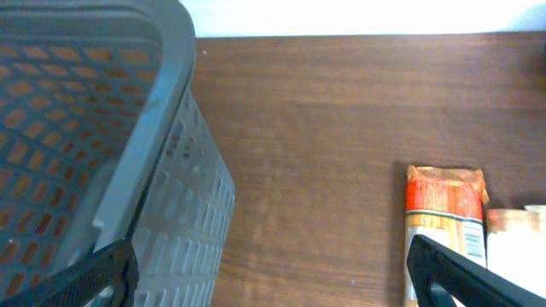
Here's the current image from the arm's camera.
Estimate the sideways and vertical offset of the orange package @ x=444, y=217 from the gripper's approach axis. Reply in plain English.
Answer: You'd move 20.2 centimetres to the right and 13.8 centimetres down.
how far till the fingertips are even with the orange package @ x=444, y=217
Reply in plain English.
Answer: Approx. 19.0 centimetres.
